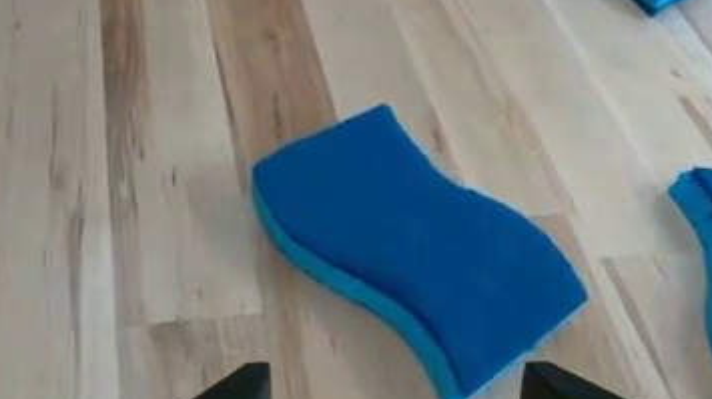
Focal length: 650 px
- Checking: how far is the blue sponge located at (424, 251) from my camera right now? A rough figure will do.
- Its depth is about 21 cm.
